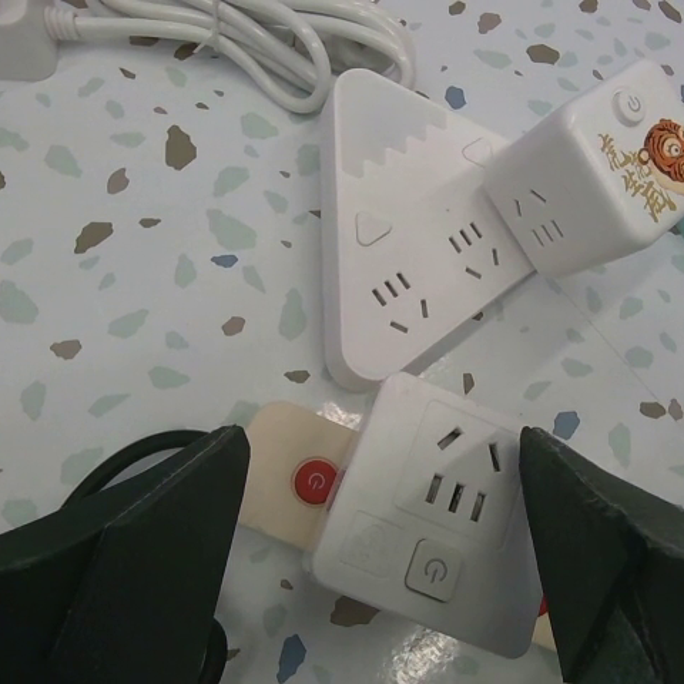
(1) Treated as a south-up map, would the white triangular power strip lie to the south of the white square adapter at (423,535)? Answer in JSON.
Solution: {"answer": "yes"}
(2) Suppose the image is rotated 180 degrees. Which of the white triangular power strip or the white square adapter would end up nearer the bottom edge? Answer in JSON.
Solution: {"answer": "the white triangular power strip"}
